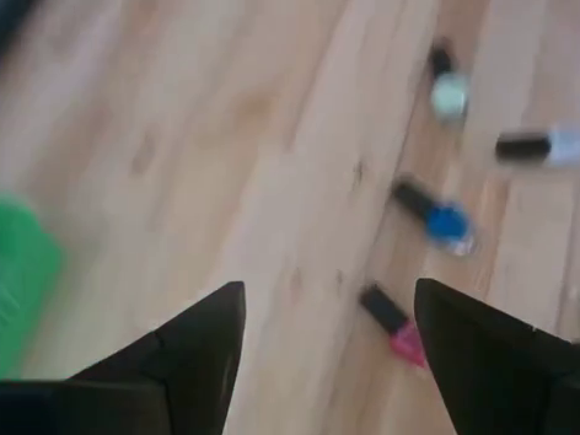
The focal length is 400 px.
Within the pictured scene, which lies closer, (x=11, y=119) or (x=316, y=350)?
(x=316, y=350)

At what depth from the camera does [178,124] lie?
0.997ft

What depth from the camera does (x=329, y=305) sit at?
260mm

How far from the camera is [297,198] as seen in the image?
0.283m

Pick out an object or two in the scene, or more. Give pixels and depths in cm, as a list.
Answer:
- pink bottle [395, 327]: 24.3 cm

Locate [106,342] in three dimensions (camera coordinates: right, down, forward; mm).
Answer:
(-119, 81, 258)

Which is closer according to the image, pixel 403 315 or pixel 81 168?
pixel 403 315

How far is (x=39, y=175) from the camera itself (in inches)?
11.61

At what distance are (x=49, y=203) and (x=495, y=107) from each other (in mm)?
338

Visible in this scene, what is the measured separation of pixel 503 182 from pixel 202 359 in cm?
27.3

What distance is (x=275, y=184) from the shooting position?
11.27 inches

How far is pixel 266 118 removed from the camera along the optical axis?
30.3 cm

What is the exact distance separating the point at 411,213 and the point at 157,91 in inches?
8.43

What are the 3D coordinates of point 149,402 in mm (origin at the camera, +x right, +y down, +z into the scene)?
(-18, 24, 51)

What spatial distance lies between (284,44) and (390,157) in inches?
5.05

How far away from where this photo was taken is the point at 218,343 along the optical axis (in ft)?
0.257

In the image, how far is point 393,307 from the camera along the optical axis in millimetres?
247
